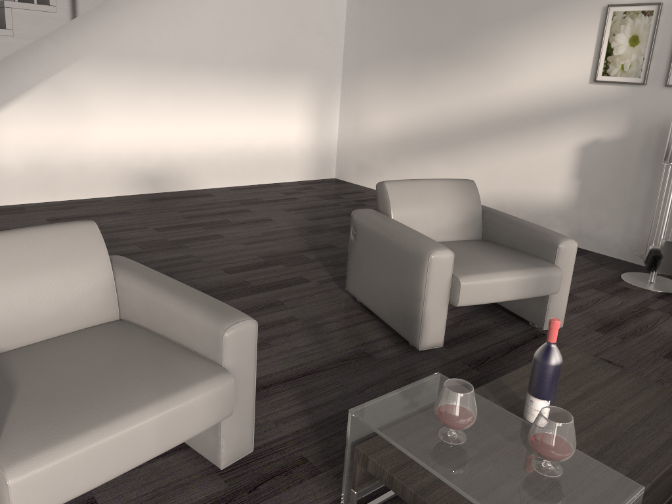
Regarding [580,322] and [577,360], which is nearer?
[577,360]

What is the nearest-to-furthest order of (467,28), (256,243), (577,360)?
1. (577,360)
2. (256,243)
3. (467,28)

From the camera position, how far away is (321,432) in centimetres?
217

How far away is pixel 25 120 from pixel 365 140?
349cm

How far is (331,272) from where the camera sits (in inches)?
153

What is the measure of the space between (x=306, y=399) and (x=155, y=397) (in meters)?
0.91

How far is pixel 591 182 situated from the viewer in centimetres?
475

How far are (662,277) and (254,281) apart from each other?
2959mm

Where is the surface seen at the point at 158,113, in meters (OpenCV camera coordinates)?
(-1.71, -1.12, 5.61)

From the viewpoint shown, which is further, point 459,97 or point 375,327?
point 459,97

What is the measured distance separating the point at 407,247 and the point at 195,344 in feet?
4.20

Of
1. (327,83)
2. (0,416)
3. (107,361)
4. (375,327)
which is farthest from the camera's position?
(327,83)

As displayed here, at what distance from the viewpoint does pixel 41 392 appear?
1565 millimetres

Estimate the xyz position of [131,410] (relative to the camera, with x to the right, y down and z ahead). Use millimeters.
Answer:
(-532, 471, 1513)

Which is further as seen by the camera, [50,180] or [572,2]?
[50,180]

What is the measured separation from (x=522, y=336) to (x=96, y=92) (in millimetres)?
4179

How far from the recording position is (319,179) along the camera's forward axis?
7.10 meters

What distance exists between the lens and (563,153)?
4901mm

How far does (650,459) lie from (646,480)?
0.12 meters

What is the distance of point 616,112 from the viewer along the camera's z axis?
4524 mm

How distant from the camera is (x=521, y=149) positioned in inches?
205

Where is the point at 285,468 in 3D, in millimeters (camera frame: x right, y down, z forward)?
(-171, 806, 1957)

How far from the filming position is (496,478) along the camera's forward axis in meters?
1.45
